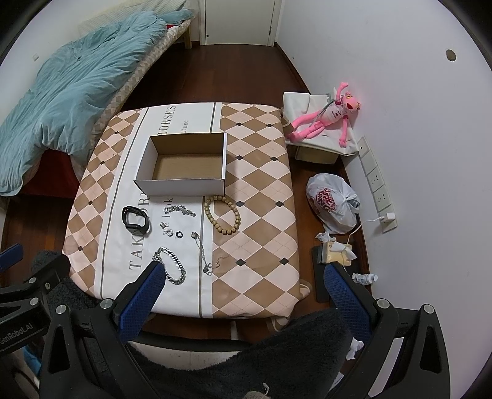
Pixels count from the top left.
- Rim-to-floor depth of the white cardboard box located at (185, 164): 6.8 cm
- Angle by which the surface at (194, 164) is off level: 1°
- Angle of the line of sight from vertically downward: 26°
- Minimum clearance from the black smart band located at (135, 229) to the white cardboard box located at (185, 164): 3.4 cm
